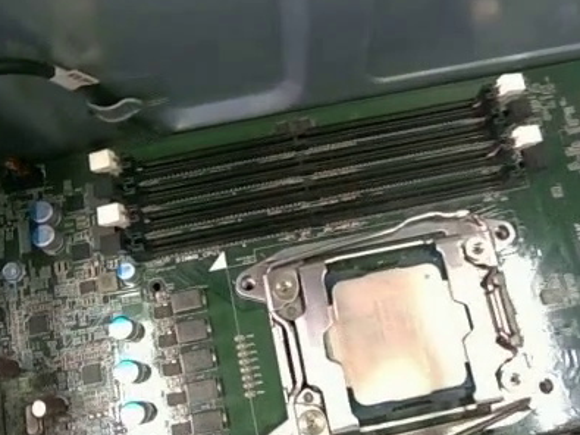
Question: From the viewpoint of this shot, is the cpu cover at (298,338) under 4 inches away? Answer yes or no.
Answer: no

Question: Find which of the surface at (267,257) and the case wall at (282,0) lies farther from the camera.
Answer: surface at (267,257)

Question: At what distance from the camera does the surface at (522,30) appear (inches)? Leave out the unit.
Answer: 8

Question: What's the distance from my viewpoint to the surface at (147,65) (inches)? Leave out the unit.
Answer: 7

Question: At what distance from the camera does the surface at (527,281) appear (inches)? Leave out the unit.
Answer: 8

